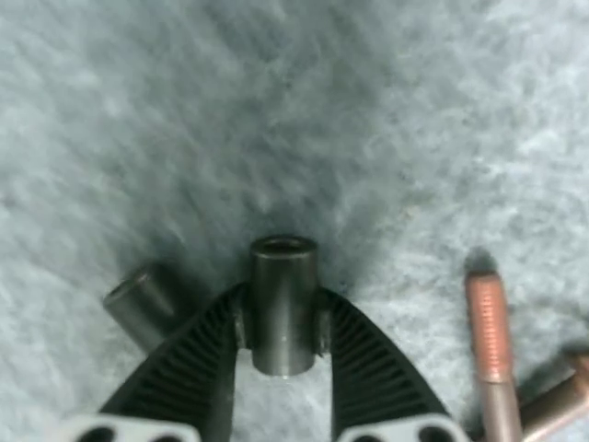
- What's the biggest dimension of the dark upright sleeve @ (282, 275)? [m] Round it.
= 0.04
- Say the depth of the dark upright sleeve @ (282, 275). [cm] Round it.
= 10
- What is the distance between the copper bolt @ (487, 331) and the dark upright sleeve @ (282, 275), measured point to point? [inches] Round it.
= 2
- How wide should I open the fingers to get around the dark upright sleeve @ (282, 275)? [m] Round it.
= 0.02
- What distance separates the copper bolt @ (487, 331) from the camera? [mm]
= 111
